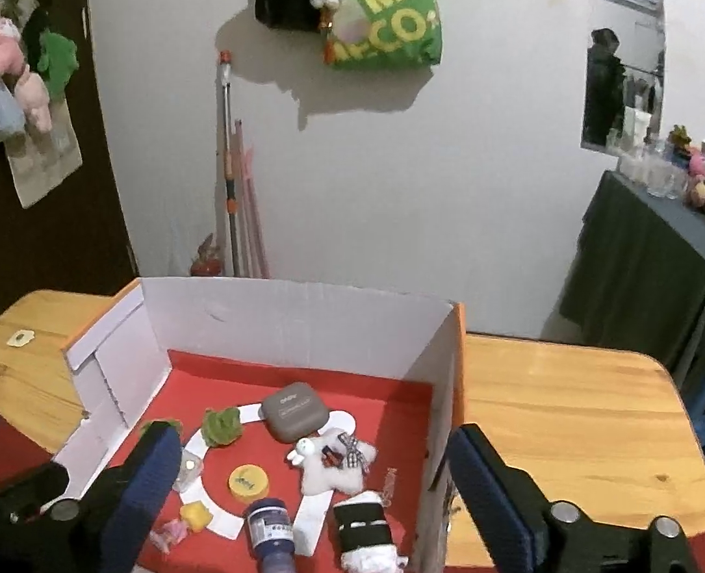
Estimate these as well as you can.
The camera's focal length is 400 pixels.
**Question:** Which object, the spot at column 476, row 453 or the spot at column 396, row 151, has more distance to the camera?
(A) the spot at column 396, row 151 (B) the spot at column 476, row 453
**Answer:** A

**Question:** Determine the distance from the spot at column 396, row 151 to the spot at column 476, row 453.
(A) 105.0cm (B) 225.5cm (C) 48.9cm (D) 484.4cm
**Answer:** A

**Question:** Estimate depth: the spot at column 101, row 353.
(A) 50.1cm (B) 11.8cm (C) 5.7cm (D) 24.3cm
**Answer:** D

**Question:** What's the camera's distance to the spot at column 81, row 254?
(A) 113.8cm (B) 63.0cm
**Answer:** A

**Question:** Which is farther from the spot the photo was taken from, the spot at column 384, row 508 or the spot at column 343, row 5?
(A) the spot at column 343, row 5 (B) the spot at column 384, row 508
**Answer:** A

